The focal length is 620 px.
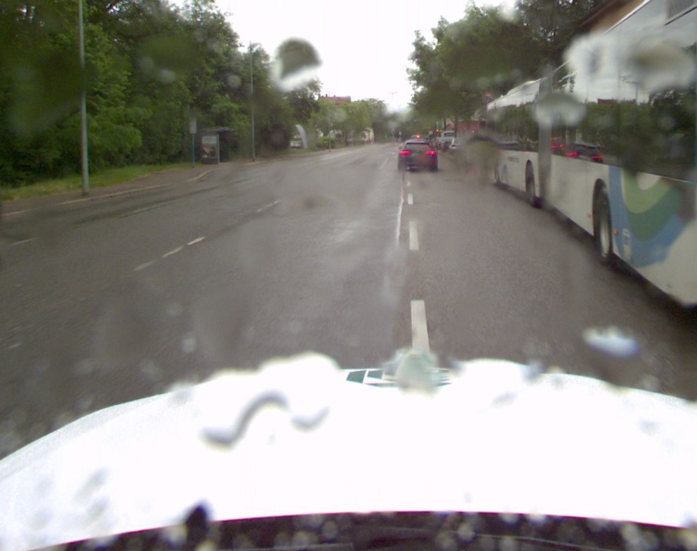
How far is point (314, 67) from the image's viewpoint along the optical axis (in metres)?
69.9

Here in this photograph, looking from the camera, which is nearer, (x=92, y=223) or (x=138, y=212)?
(x=92, y=223)

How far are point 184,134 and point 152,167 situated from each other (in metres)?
12.9

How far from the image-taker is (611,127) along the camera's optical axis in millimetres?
6681

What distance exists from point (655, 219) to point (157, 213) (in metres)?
10.8

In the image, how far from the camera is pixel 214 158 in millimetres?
49308

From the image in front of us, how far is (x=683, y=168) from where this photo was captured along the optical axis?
429cm

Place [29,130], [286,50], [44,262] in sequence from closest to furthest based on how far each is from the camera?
1. [44,262]
2. [29,130]
3. [286,50]

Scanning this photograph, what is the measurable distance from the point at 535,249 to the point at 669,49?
462 centimetres

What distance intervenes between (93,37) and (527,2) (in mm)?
20460

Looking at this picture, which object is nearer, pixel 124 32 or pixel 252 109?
pixel 124 32

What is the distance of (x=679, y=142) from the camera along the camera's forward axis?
3900mm

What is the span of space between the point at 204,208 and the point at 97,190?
8.89 m

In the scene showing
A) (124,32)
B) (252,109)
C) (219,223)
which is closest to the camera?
(219,223)

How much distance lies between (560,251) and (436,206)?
18.2ft

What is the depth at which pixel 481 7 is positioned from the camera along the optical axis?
101ft

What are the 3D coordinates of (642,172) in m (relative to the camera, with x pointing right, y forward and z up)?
(2.54, 5.21, 0.86)

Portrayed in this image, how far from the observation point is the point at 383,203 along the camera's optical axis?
46.2ft

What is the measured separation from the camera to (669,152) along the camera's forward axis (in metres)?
4.10

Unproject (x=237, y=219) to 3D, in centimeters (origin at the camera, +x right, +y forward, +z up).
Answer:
(-201, 1155, 102)

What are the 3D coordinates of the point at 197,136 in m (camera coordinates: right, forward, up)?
(-12.96, 53.21, 11.74)

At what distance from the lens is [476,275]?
6.81m
